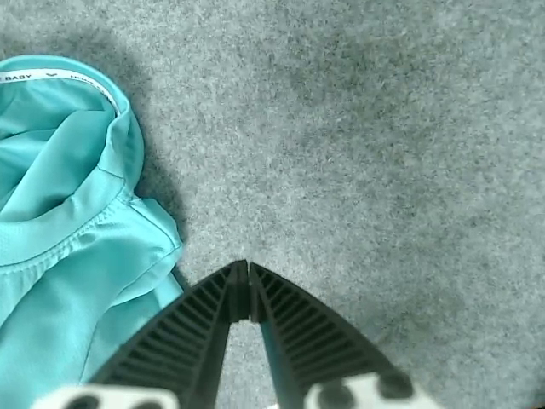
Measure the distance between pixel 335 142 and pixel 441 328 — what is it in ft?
0.45

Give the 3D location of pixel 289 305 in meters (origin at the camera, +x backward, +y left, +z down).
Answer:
(-0.101, -0.005, 0.026)

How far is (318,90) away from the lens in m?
0.23

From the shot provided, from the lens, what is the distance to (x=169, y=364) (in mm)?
82

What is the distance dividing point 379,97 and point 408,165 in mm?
44

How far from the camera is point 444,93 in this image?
22.6 cm

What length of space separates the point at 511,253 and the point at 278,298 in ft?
0.64

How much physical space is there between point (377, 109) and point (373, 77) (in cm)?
1.9

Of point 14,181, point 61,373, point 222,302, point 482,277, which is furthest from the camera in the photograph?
point 482,277

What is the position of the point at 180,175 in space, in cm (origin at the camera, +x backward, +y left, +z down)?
(-24.2, 5.7, -1.8)

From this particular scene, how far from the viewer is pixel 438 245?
0.783 ft

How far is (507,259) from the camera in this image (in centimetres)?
23.7

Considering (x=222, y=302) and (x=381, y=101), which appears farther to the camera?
(x=381, y=101)

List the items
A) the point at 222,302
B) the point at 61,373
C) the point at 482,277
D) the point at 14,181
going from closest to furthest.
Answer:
the point at 222,302, the point at 61,373, the point at 14,181, the point at 482,277

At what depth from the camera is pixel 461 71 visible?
0.22 metres

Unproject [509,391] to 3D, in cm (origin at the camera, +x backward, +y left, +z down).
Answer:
(-24.9, -15.5, 12.1)

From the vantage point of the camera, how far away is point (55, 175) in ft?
0.60

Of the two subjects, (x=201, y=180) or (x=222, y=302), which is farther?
(x=201, y=180)

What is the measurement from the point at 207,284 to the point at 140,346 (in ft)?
0.10

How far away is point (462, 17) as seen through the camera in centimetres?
21.9

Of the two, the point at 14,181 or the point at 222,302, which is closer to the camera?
the point at 222,302

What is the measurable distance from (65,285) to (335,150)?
6.45 inches

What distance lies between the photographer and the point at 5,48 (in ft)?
0.78
